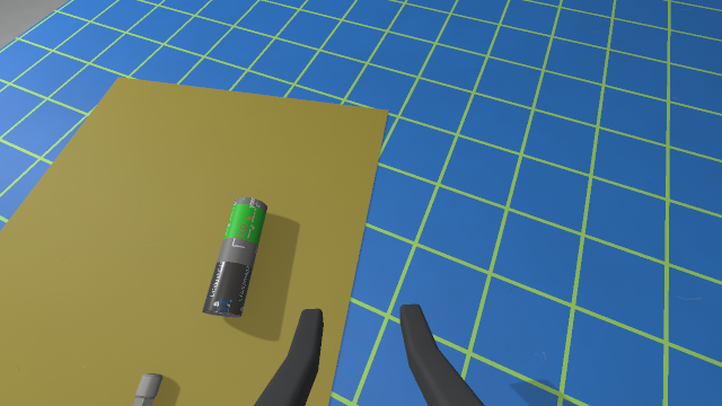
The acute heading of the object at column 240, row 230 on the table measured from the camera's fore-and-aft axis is 8°.
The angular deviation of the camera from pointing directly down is 27°.
